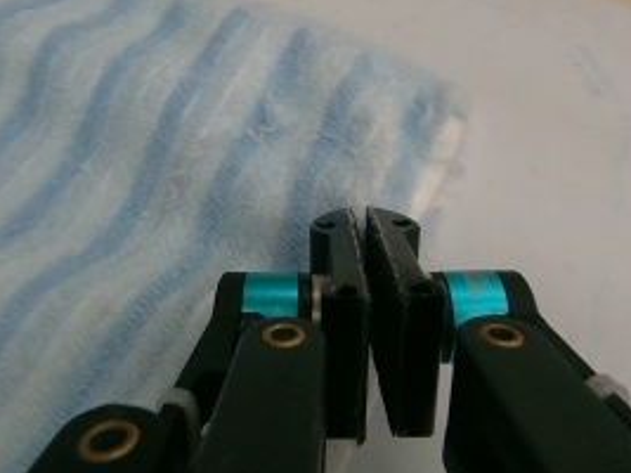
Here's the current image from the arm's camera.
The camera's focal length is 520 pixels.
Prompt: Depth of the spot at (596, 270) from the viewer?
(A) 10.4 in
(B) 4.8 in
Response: (B) 4.8 in

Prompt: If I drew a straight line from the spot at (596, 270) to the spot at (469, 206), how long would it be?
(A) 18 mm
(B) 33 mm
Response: (B) 33 mm

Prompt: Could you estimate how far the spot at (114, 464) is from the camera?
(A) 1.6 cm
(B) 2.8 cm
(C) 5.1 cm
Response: (C) 5.1 cm

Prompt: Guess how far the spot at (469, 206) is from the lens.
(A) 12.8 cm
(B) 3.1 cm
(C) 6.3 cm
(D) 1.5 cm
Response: (A) 12.8 cm

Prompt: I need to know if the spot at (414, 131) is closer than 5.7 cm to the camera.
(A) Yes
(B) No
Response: (B) No

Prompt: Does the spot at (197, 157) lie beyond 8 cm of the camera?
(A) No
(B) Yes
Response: (B) Yes

